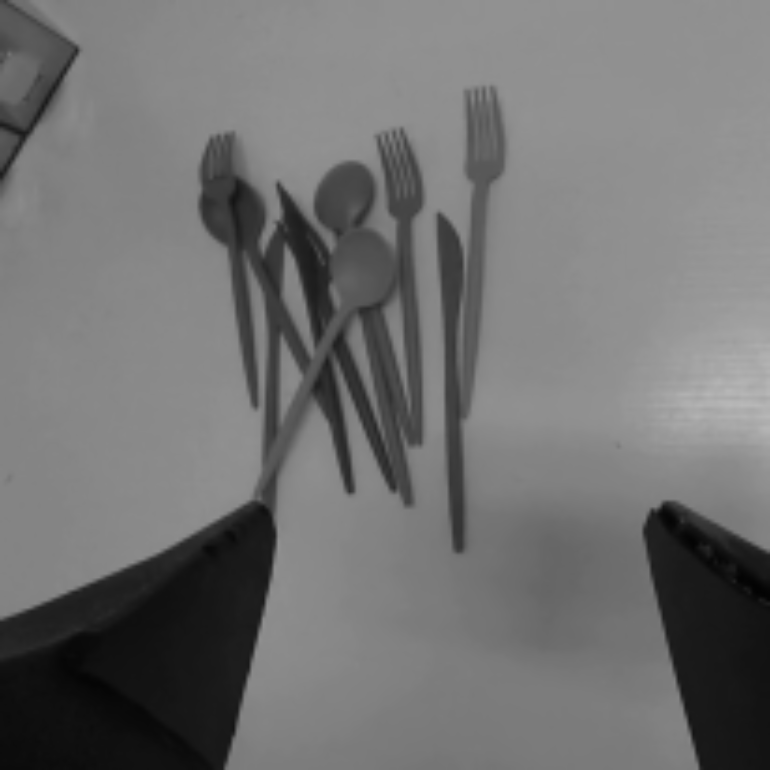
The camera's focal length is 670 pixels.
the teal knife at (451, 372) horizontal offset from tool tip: Left: 0.005 m.
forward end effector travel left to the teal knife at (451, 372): 0.177 m.
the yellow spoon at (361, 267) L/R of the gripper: Left.
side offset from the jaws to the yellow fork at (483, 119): Right: 0.013 m.
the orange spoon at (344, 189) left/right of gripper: Left.
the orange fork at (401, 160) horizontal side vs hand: Left.
